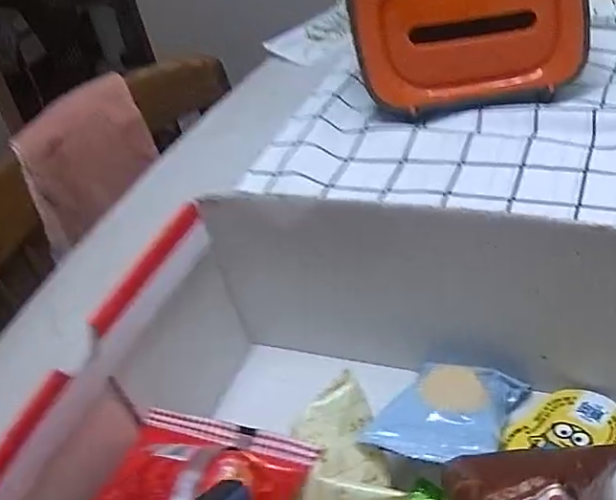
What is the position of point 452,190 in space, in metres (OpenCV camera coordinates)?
(0.101, -0.043, 0.497)

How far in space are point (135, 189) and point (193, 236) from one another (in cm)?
28.1

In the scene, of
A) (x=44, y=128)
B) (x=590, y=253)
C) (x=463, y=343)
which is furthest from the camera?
(x=44, y=128)

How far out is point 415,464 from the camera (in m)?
0.30

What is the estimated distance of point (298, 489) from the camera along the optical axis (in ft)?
0.93

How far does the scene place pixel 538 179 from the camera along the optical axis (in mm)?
483

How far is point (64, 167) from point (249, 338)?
0.41 m

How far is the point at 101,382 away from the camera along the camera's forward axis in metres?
0.31

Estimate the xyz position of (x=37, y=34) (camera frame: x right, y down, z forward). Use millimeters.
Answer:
(-1353, -1061, 3227)

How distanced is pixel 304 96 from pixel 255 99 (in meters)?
0.05

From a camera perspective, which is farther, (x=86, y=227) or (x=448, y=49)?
(x=86, y=227)

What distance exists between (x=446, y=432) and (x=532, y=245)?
0.293 ft

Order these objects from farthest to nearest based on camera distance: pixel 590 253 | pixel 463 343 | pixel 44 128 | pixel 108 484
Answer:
1. pixel 44 128
2. pixel 463 343
3. pixel 108 484
4. pixel 590 253

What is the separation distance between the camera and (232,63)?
1.20 meters

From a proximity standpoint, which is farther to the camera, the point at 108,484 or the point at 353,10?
the point at 353,10

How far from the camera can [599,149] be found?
492 millimetres

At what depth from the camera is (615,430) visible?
0.30 meters

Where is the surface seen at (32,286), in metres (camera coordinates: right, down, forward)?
(-0.299, 0.032, 0.727)

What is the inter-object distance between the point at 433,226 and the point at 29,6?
11.143 feet

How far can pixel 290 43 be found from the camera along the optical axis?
2.575 feet

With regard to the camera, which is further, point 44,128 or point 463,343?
point 44,128

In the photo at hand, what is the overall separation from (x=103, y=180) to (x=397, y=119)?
344 millimetres

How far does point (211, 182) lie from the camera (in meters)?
0.59
